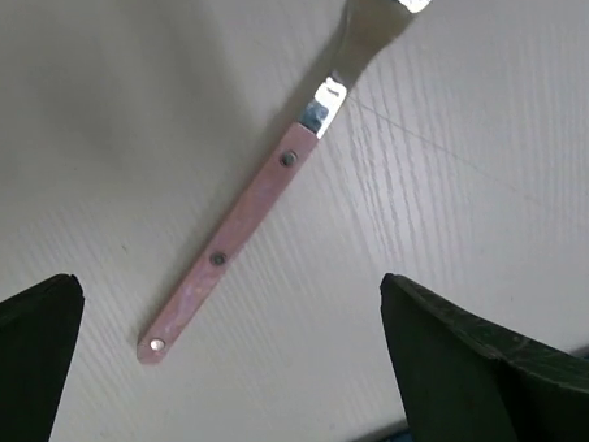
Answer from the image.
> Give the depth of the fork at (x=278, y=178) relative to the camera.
18.8 centimeters
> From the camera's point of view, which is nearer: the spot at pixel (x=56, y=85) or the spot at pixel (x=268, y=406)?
The spot at pixel (x=56, y=85)
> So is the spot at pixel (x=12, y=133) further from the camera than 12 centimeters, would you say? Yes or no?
Yes
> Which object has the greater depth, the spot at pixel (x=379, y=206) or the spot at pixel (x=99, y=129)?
The spot at pixel (x=379, y=206)
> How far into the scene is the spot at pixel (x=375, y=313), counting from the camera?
22.8 centimeters
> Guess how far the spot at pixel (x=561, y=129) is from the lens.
21.0 centimeters
